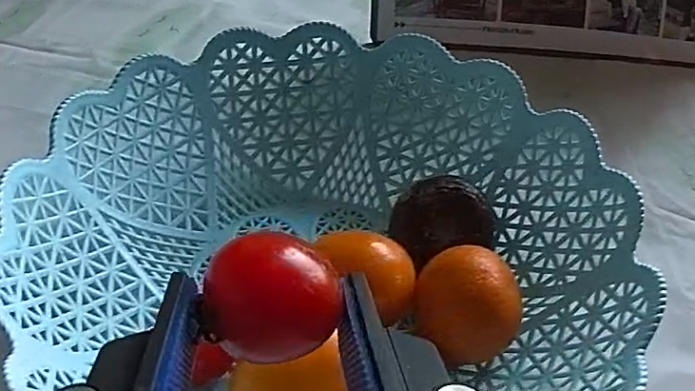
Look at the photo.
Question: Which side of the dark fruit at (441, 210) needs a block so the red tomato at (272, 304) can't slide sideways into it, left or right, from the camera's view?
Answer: left

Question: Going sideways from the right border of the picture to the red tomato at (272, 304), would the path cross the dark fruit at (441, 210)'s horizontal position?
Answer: yes

